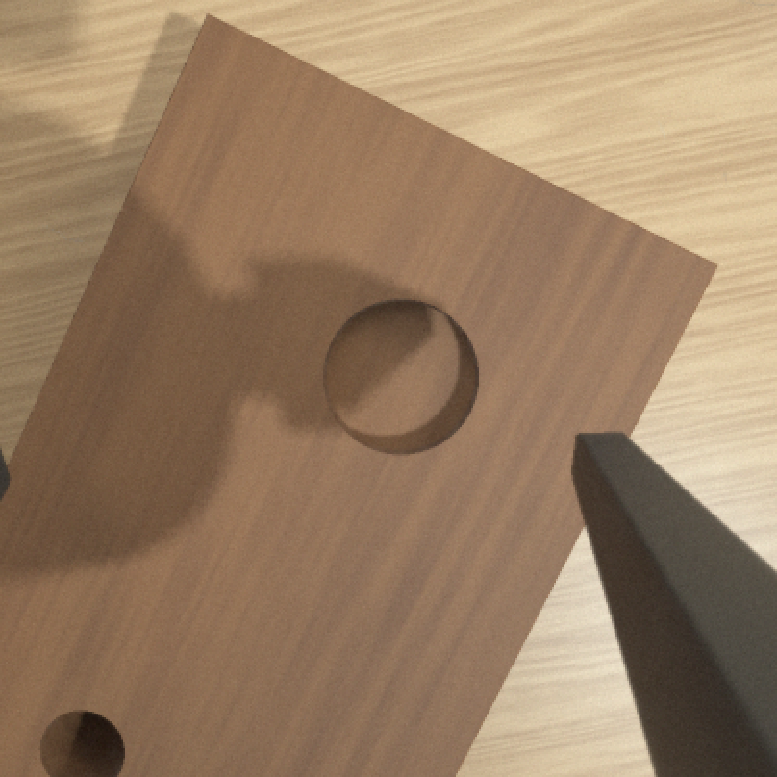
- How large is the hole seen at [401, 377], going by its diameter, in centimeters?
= 3
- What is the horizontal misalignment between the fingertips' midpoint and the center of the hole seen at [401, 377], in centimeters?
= 2
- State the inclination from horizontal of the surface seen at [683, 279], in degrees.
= 0
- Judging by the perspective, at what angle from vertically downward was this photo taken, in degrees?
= 4
